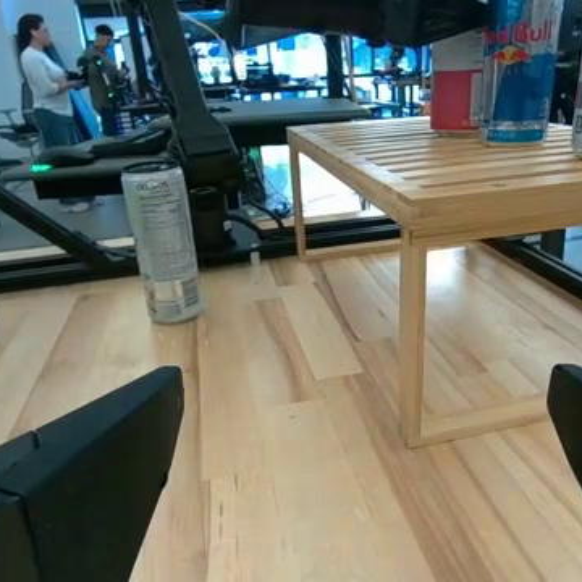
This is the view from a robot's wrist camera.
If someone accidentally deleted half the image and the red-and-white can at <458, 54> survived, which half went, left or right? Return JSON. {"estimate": "left"}
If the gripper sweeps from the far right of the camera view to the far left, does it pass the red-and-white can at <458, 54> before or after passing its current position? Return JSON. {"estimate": "before"}
